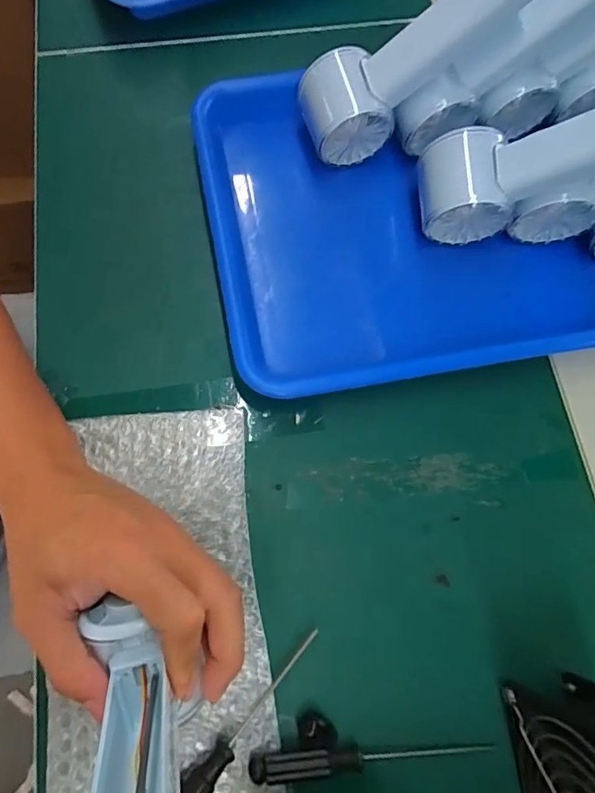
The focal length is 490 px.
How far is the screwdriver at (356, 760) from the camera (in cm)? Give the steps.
Edge pixels: (247, 768), (492, 751)
True size parallel to the image plane ≈ 12.9 cm
Size in the image = √((492 − 247)² + (768 − 751)²) = 246 px
Distance = focal length × true size / size in the image = 490 × 12.9 / 246 = 25.7 cm
